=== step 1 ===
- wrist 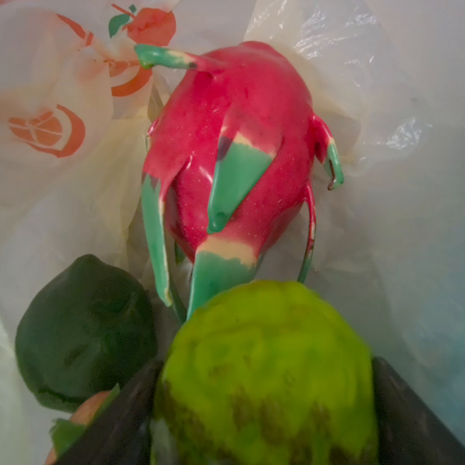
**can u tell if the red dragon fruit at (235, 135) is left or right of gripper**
Left

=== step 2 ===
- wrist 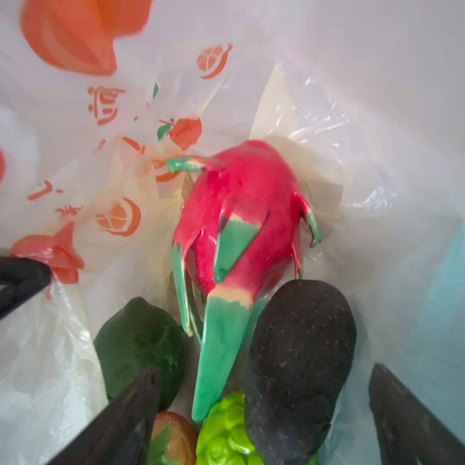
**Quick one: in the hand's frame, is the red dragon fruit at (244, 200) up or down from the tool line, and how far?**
2.9cm up

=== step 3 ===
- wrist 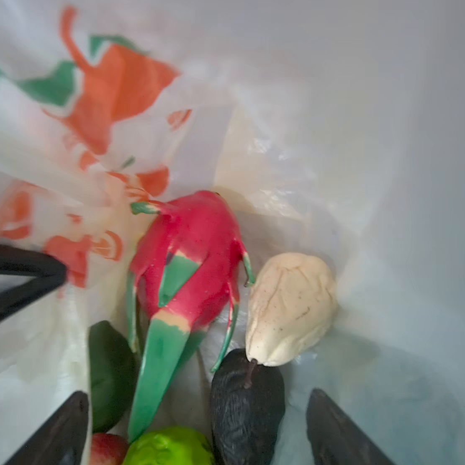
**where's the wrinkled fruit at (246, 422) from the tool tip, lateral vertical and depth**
3.7cm right, 11.2cm down and 6.5cm forward

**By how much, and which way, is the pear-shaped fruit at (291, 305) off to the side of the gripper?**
7.0cm right

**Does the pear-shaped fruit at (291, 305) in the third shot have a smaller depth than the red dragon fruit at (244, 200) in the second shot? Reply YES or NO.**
NO

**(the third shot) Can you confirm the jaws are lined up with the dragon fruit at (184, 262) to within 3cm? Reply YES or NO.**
YES

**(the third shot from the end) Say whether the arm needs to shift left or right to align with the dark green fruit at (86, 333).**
Left

